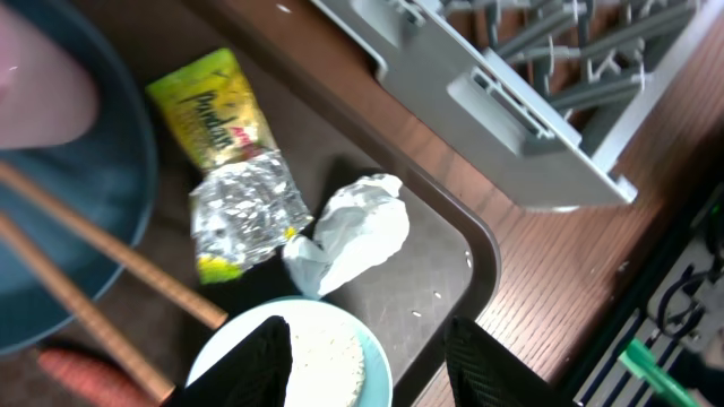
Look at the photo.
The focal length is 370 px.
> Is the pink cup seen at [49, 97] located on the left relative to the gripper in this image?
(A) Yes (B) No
(A) Yes
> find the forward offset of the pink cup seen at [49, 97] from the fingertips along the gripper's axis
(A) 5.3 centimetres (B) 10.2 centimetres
(B) 10.2 centimetres
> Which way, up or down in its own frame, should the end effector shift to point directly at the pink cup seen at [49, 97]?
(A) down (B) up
(B) up
